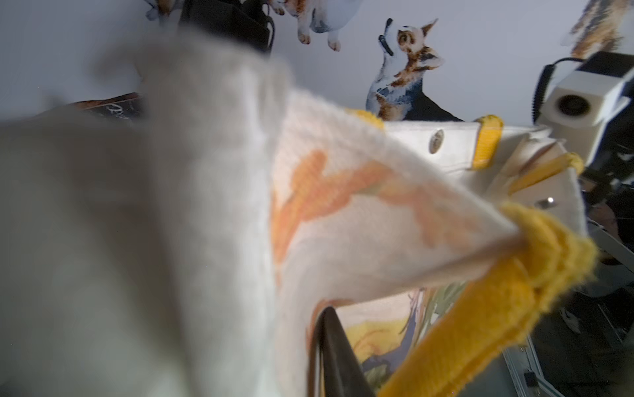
From the look of it, the point at 364,47 is 61cm from the camera.
The point at 104,41 has a depth from the camera of 45cm.
As for the point at 344,66 and the point at 542,58, the farther away is the point at 344,66.
Relative to the camera, the point at 289,43 sits at a depth of 69cm.
The range from the camera to the point at 493,57 is 51cm.
From the lens, the point at 108,79 is about 49cm away.
